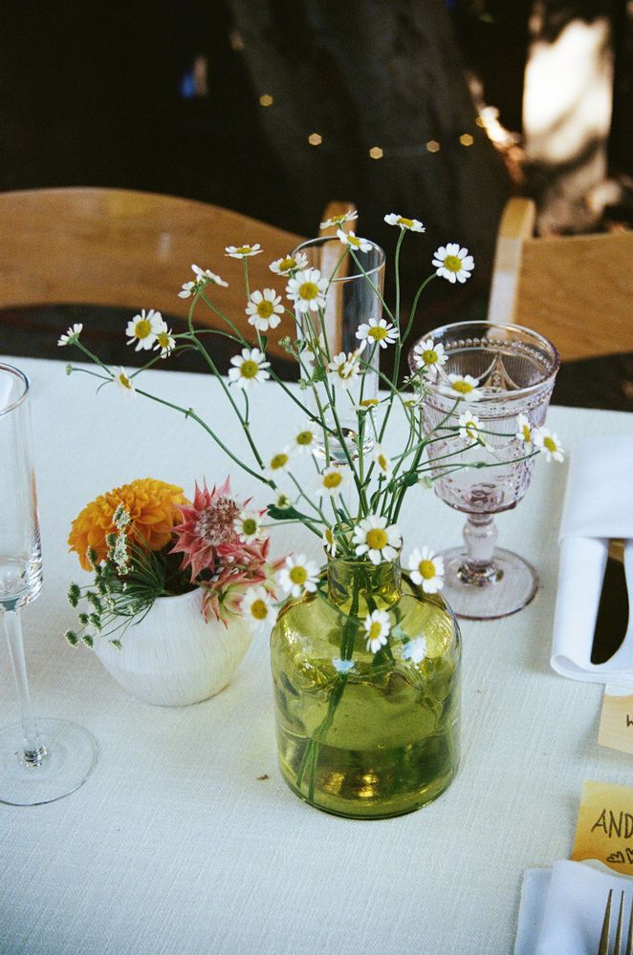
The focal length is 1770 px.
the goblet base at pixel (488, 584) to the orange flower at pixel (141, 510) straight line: 22.9 cm
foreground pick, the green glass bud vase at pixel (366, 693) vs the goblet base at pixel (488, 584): the green glass bud vase
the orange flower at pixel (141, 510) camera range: 93.2 cm
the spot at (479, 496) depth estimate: 100.9 cm
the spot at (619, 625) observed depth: 100.1 cm
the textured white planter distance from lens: 93.4 cm
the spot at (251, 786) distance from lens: 92.4 cm
